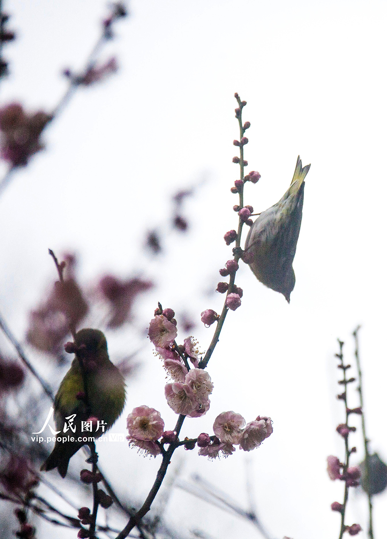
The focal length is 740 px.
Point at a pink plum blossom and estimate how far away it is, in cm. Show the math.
Position in the image: (144, 423)
Edges: (127, 418), (163, 430)
Size in pixels = √((163 − 127)² + (430 − 418)²) = 38 px
Real size ≈ 2.5 cm
Distance from the camera = focal length × real size / size in pixels = 740 × 2.5 / 38 = 48.7 cm
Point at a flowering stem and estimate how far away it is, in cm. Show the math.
Position in the image: (237, 246)
Edges: (205, 367), (243, 102)
Size in pixels = √((243 − 205)² + (367 − 102)²) = 268 px
Real size ≈ 18.1 cm
Distance from the camera = focal length × real size / size in pixels = 740 × 18.1 / 268 = 50.0 cm
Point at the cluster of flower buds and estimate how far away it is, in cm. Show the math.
Position in the image: (234, 435)
Edges: (198, 445), (271, 424)
Size in pixels = √((271 − 198)² + (445 − 424)²) = 76 px
Real size ≈ 5.2 cm
Distance from the camera = focal length × real size / size in pixels = 740 × 5.2 / 76 = 50.6 cm
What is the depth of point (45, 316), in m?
0.74
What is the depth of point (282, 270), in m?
0.55
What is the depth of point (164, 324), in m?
0.50
